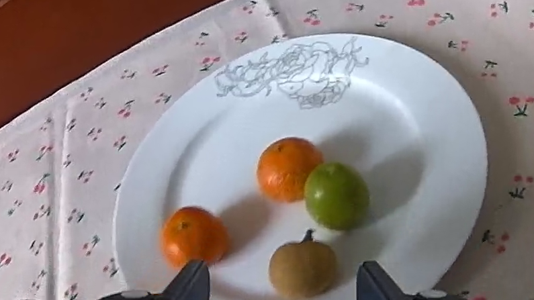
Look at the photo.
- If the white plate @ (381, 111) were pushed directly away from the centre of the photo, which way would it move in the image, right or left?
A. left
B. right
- B
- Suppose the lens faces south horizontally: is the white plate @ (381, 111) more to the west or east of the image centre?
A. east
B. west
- B
